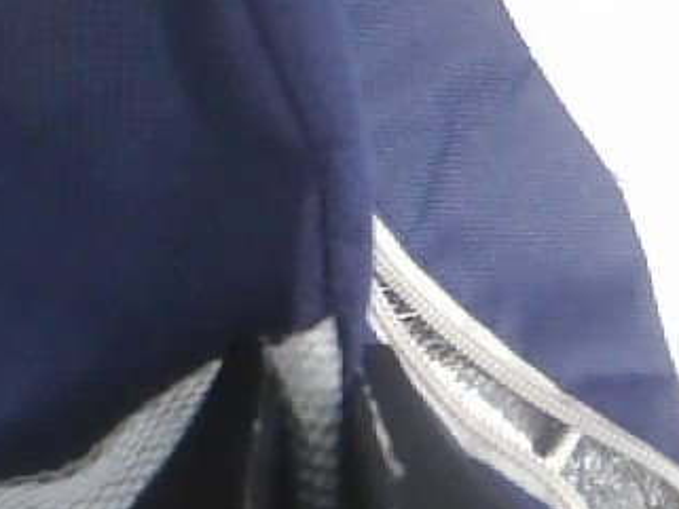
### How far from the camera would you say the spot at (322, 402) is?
10.4 centimetres

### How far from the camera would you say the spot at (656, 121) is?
53.8 centimetres

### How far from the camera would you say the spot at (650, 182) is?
52.8 centimetres

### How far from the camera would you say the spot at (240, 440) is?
9.4 centimetres

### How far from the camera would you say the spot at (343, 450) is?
10.2 centimetres

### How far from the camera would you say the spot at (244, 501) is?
8.5 centimetres

